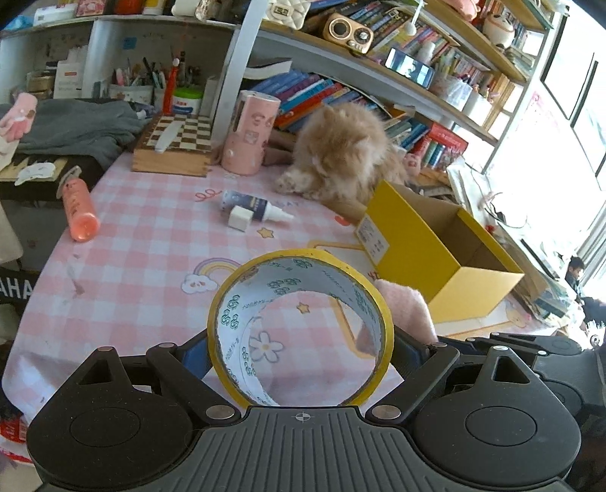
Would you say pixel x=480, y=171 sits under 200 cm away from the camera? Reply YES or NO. YES
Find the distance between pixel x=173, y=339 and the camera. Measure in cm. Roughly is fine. 24 cm or so.
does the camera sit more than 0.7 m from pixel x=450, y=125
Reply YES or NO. YES
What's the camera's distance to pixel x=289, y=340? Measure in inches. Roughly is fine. Somewhere near 11 in.
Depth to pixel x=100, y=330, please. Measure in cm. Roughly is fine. 21 cm.
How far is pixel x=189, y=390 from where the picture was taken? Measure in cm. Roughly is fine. Roughly 7 cm from the viewpoint.
